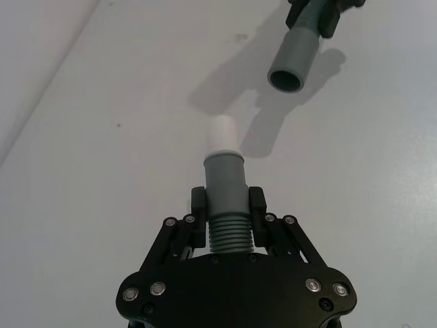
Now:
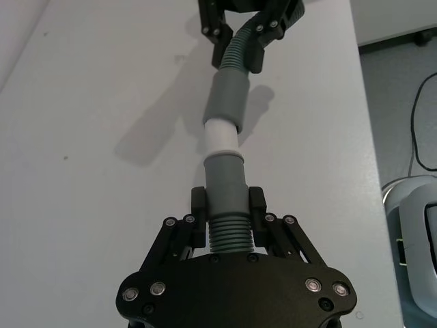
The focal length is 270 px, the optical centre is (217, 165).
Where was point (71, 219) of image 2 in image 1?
[129, 185]
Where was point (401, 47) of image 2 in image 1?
out of view
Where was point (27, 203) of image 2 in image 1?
[91, 164]
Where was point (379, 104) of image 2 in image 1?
out of view
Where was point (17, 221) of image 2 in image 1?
[81, 179]
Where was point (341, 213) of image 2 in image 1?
[407, 225]
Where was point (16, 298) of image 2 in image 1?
[76, 248]
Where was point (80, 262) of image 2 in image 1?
[134, 226]
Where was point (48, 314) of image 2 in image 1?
[101, 268]
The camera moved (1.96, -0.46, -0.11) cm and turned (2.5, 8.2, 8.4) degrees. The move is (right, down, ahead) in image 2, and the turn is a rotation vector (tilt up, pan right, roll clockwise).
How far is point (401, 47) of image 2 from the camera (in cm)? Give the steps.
In image 1: out of view, so can't triangulate
Depth ≈ 128.4 cm
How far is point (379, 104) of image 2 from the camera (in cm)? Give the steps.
In image 1: out of view, so can't triangulate
Depth ≈ 113.3 cm
